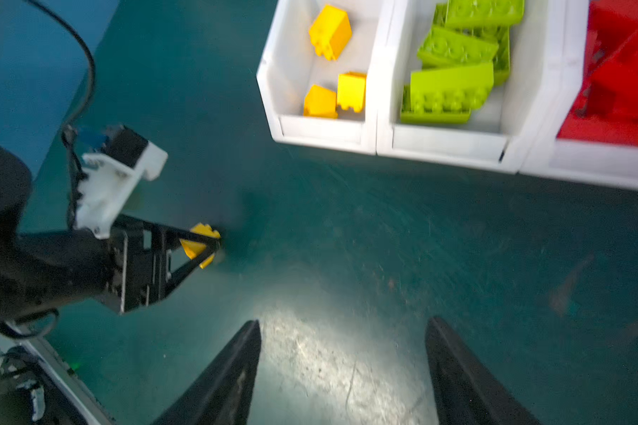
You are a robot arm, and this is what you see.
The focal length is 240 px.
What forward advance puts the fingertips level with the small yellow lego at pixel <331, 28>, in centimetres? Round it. roughly 27 centimetres
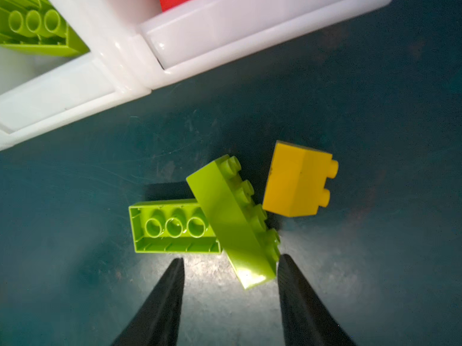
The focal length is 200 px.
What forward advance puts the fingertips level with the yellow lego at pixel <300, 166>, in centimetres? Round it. roughly 2 centimetres
